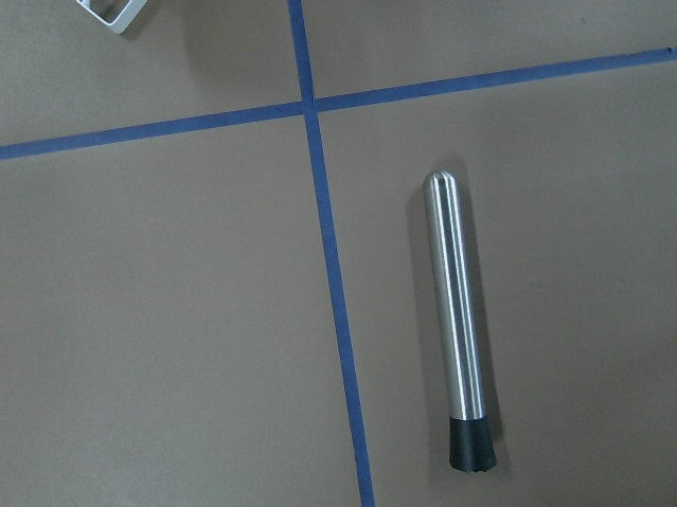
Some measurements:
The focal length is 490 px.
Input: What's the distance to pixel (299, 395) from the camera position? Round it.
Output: Around 0.36 metres.
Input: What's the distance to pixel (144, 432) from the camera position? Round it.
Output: Around 0.36 metres.
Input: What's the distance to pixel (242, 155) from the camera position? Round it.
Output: Around 0.36 metres.
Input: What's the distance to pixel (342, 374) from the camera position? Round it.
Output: Around 0.36 metres.
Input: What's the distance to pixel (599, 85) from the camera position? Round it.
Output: Around 0.36 metres.
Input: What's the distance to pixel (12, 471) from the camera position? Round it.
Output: Around 0.36 metres.
